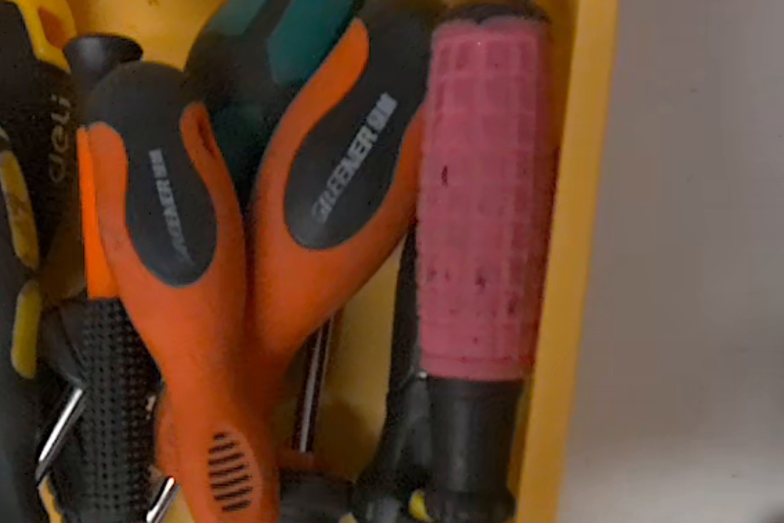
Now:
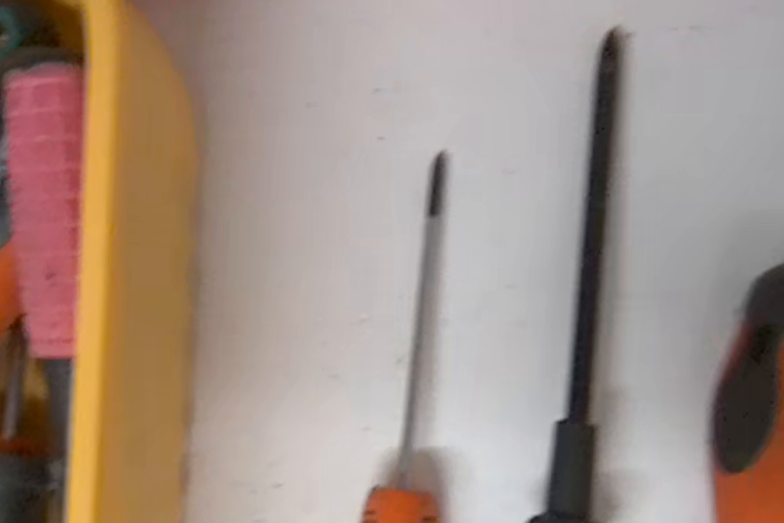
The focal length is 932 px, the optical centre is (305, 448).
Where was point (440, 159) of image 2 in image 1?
out of view
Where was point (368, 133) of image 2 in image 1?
[771, 129]
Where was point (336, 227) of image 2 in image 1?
[721, 237]
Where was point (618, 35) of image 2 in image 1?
out of view
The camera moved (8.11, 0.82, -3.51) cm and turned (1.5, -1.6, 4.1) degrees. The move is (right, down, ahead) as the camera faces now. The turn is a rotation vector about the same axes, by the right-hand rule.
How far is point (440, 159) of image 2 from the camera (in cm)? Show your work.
In image 1: out of view, so can't triangulate
Depth ≈ 21.9 cm
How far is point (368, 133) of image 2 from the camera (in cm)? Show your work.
In image 1: (771, 129)
Lens distortion: small, but non-square pixels can throw off triangulation
Depth ≈ 22.5 cm
